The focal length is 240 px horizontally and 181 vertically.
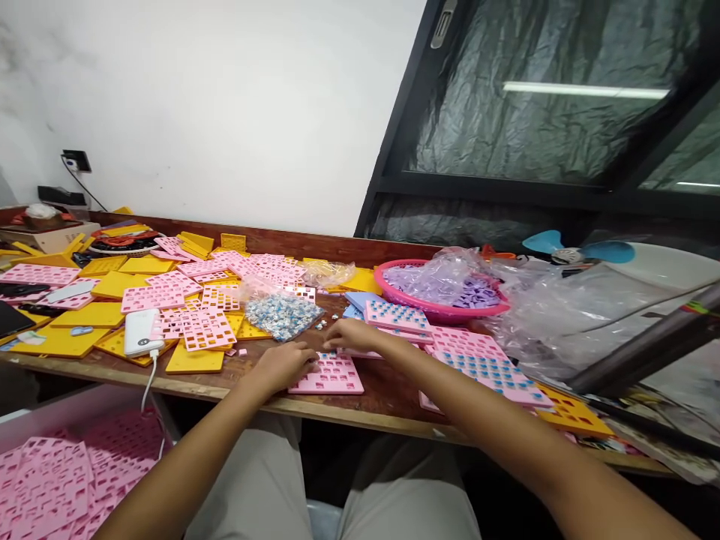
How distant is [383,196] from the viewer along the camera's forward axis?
3.227ft

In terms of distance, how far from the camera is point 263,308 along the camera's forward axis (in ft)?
1.882

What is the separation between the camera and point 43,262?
439mm

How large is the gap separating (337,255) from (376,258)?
152mm

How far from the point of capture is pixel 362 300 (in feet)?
2.374

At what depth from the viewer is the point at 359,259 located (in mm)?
1001

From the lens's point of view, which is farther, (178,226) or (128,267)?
(178,226)

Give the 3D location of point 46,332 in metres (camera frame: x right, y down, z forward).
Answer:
(-0.649, 0.178, 0.334)

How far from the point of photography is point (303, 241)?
87.6 centimetres

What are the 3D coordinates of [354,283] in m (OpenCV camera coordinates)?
(-0.022, 0.058, 0.834)

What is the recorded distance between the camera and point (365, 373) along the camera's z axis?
518 mm

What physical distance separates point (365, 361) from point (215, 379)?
0.317 metres

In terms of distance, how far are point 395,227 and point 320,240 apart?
0.372 metres

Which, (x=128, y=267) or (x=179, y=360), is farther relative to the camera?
(x=128, y=267)

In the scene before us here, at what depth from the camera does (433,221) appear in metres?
1.078

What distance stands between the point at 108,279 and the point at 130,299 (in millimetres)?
143

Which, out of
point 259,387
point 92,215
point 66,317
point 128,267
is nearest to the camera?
point 259,387

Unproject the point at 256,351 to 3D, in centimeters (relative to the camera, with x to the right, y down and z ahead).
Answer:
(-21.8, 23.7, 48.0)

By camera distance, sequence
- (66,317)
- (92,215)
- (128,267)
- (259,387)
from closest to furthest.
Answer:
(259,387)
(66,317)
(128,267)
(92,215)

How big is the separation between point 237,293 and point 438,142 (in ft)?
3.103

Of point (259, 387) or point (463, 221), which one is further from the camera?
point (463, 221)

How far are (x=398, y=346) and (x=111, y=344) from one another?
1.869 feet

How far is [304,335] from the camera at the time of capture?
57.0cm
